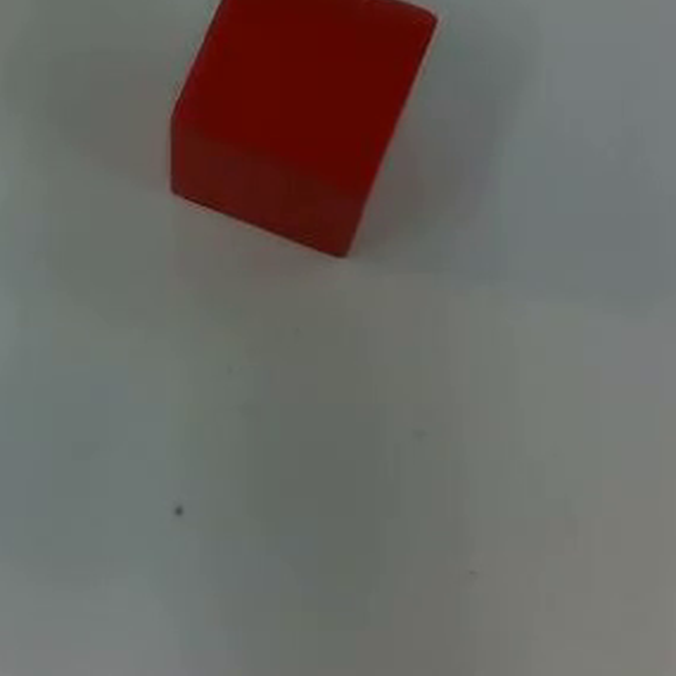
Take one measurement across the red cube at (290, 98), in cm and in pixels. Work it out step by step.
Real span ~ 4.9 cm
Edge pixels: (193, 60), (392, 138)
Span in the image = sqrt((392 - 193)**2 + (138 - 60)**2) = 214 px
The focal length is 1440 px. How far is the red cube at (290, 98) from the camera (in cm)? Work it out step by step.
Distance from the camera = focal length * real span / span in the image = 1440 * 4.9 / 214 = 33.0 cm
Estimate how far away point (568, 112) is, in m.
0.38
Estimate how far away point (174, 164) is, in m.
0.35
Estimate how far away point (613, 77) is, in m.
0.38
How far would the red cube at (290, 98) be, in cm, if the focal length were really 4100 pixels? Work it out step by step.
Distance from the camera = focal length * real span / span in the image = 4100 * 4.9 / 214 = 93.9 cm
